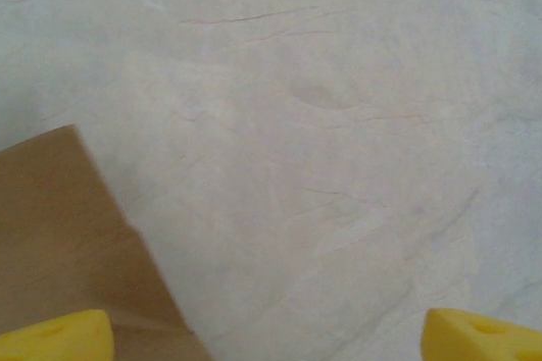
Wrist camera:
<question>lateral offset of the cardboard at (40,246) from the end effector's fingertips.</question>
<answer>2.9 inches to the left</answer>
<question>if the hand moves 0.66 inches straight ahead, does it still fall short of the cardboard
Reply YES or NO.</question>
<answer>YES</answer>
